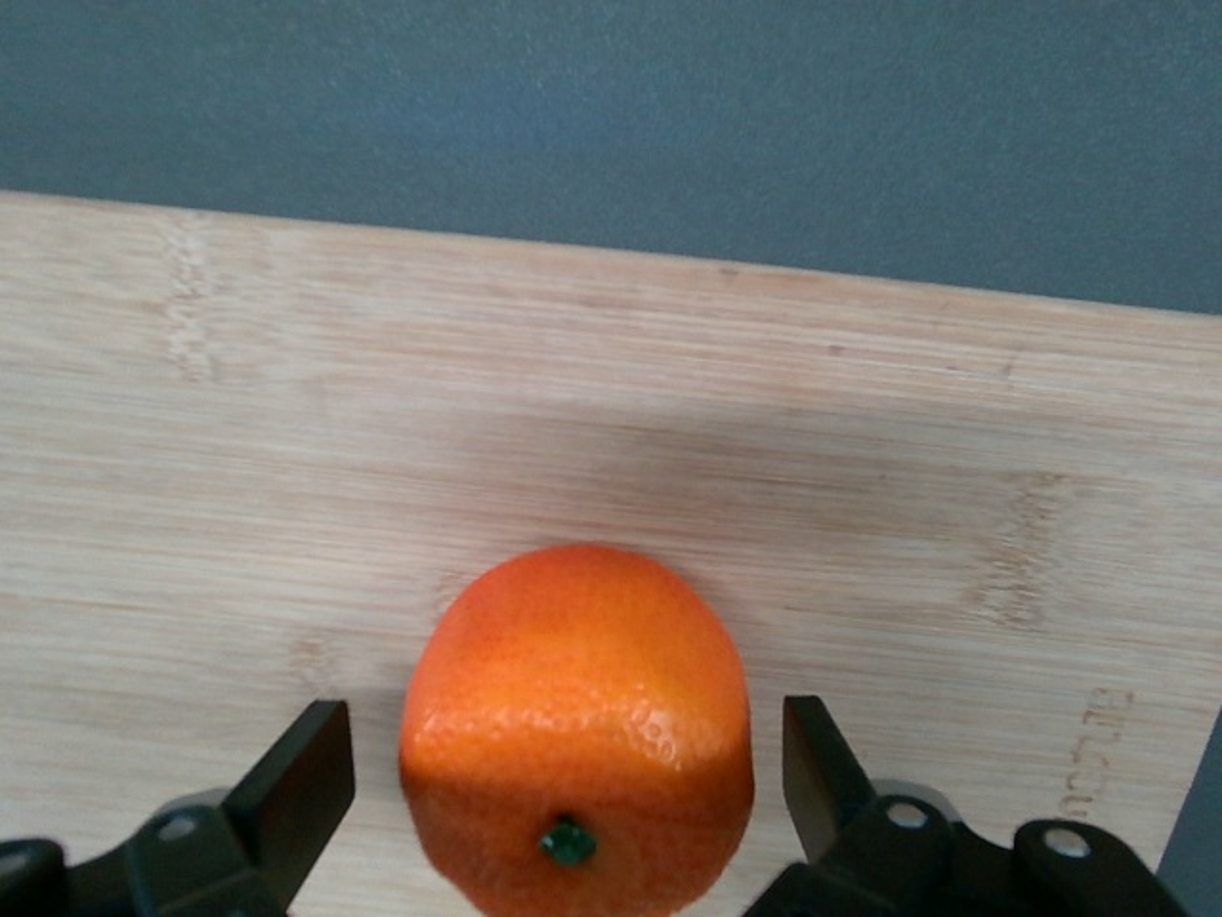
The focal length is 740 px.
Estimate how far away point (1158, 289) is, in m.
0.158
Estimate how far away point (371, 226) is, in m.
0.160
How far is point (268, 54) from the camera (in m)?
0.151
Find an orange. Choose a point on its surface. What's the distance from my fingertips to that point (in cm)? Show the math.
Where the fingertips would meet: at (570, 746), depth: about 16.4 cm
Orange: at (575, 744), depth: about 11.9 cm
Ahead = object depth - fingertip depth = 11.9 - 16.4 = -4.5 cm
Right of the fingertips: about 0.4 cm
Down from the fingertips: about -1.7 cm
Total distance = sqrt(ahead^2 + right^2 + down^2) = sqrt((-4.5)^2 + 0.4^2 + (-1.7)^2) = 4.8 cm
